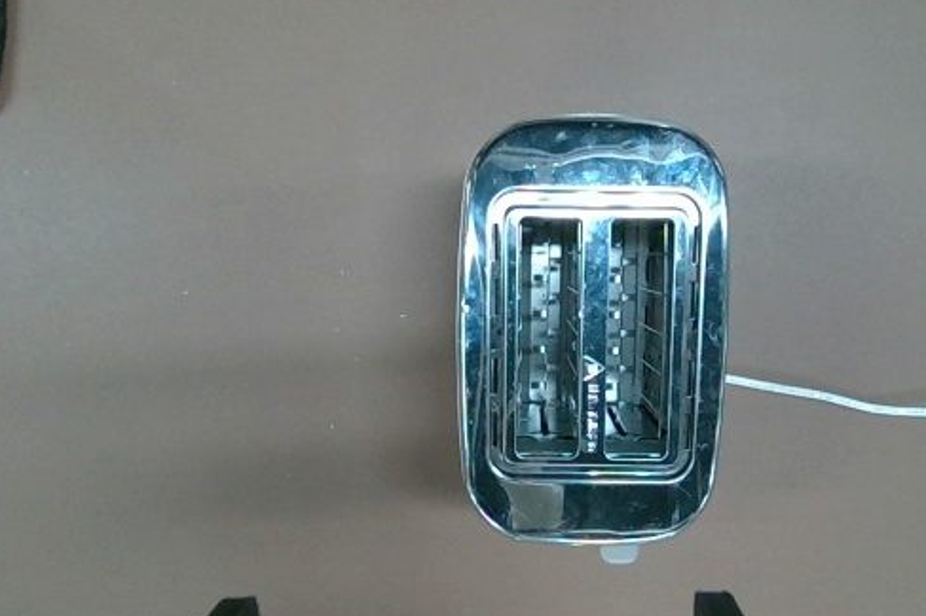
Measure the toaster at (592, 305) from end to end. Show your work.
Actual size: about 24.6 cm
Endpoints: (592, 116), (592, 543)
Size in pixels = 543 - 116 = 427 px
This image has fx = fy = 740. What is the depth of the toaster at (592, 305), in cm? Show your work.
Distance = focal length * actual size / size in pixels = 740 * 24.6 / 427 = 42.6 cm
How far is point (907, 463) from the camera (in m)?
0.612
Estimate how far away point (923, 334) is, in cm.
60.0
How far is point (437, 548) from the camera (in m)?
0.619
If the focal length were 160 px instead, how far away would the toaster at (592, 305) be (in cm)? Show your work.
Distance = focal length * actual size / size in pixels = 160 * 24.6 / 427 = 9.2 cm
